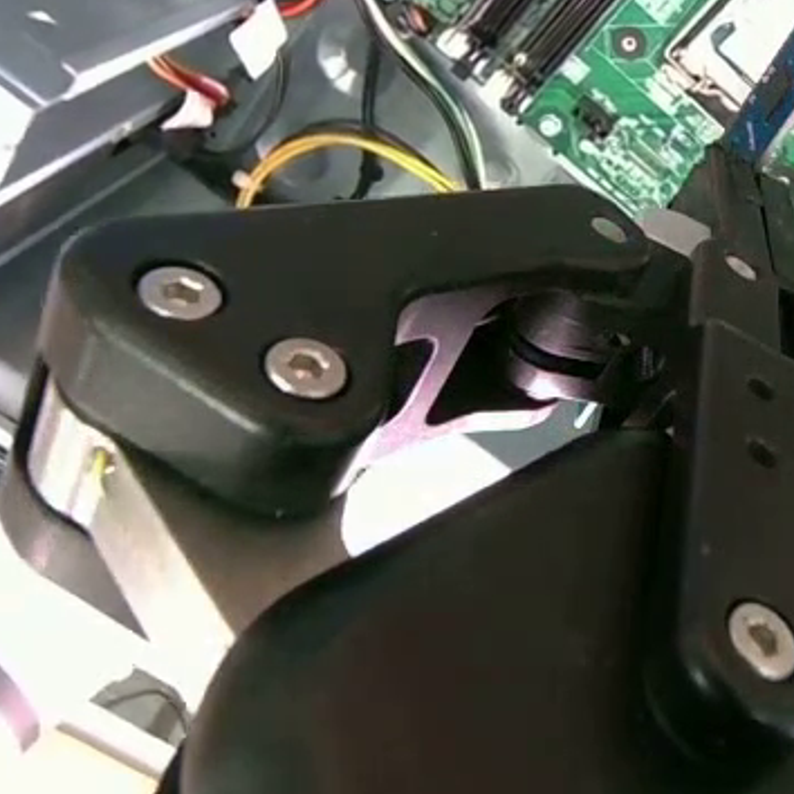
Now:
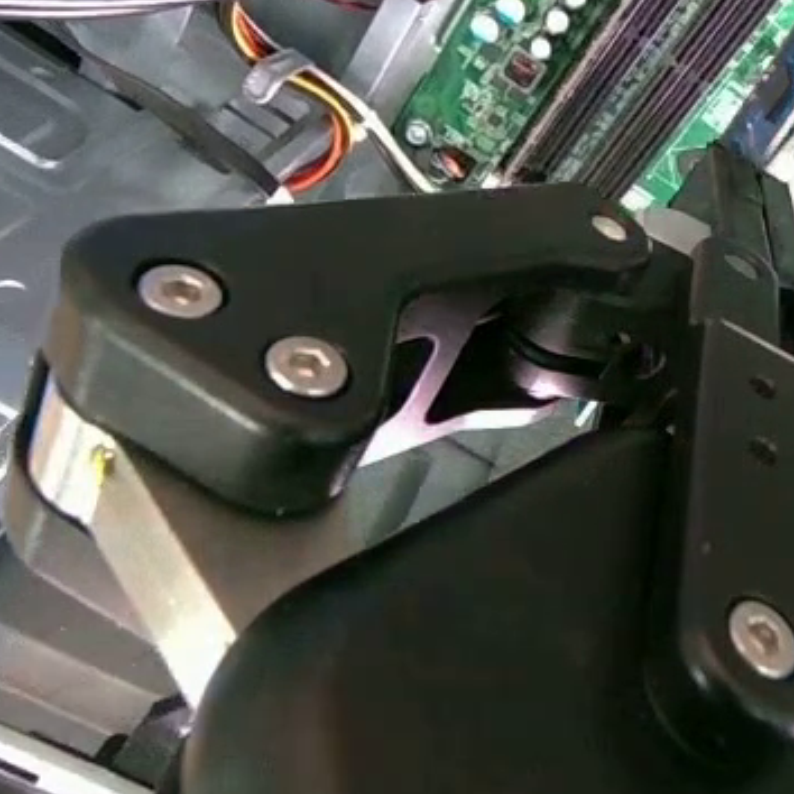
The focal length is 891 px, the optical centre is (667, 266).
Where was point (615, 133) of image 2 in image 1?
[560, 6]
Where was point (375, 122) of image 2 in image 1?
out of view
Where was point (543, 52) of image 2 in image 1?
out of view
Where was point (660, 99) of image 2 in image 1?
out of view
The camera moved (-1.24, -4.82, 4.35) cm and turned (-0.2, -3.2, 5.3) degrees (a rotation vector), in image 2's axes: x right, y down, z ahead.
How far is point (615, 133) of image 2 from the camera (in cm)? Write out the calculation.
Match in image 1: (560, 6)
Lens distortion: small
Corrected for the turn = (560, 6) rotated by (0.2, 3.2, -5.3) degrees = (587, 13)
Shift in y = 13 − 133 = -120 px
Pixels from centre = 13 − 266 = -253 px
Depth = (focal length × move down − pixels from centre × move ahead) ÷ shift = (891 × (-4.82) − (-253) × 4.35) ÷ (-120) = (-4294.62 − (-1100.55)) ÷ (-120) = -3194.07 ÷ (-120) = 26.6 cm
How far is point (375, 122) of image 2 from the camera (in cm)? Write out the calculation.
Match in image 1: out of view, so can't triangulate
Depth ≈ 25.8 cm
